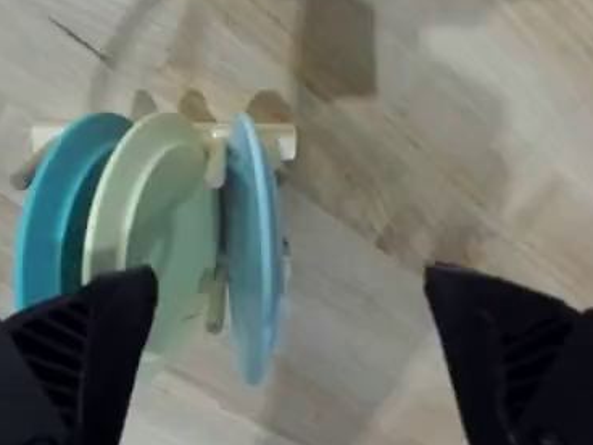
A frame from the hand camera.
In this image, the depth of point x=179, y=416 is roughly 36.2 centimeters.
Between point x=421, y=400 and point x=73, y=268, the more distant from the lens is point x=421, y=400.
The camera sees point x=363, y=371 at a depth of 36.0 centimeters.
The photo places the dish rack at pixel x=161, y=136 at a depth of 22.7 centimeters.
